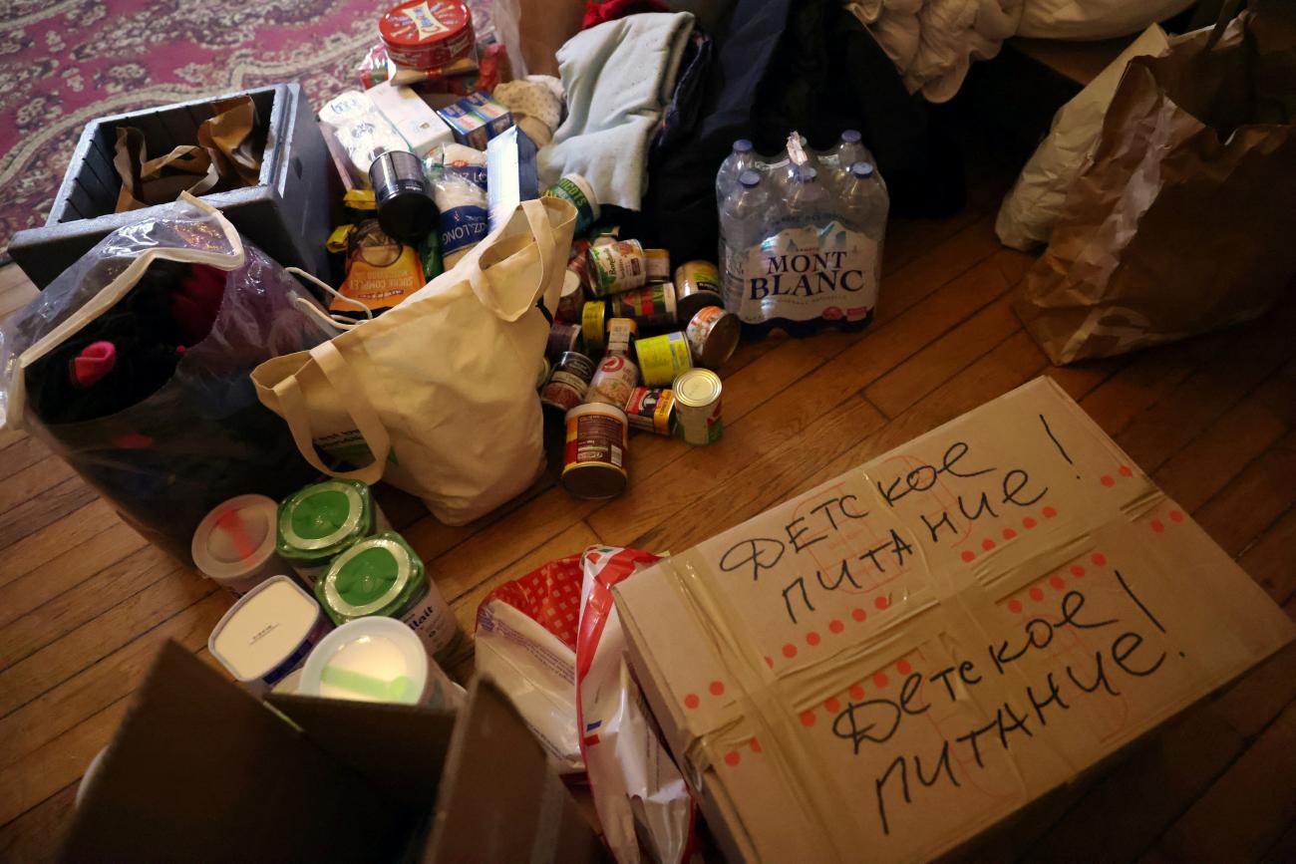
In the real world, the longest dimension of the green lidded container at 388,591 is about 16.9 cm.
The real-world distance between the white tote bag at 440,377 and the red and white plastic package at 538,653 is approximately 35.3 cm.
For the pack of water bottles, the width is 24.6 cm.
